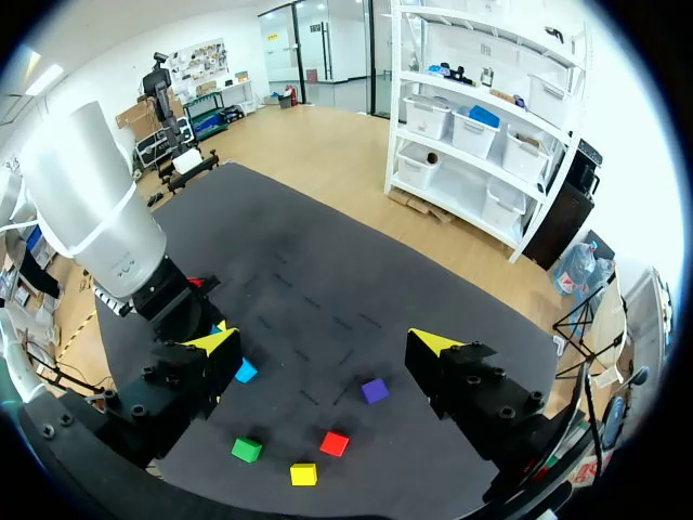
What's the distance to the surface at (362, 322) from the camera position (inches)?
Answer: 14.5 inches from the camera.
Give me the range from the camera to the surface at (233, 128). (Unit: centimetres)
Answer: It's roughly 302.3 centimetres from the lens.
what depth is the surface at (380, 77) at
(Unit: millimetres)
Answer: 2468 millimetres or so.
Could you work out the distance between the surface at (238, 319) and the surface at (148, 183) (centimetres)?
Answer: Looks like 311.3 centimetres.
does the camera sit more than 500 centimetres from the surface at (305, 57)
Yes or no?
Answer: No
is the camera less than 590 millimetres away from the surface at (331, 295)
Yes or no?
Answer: Yes
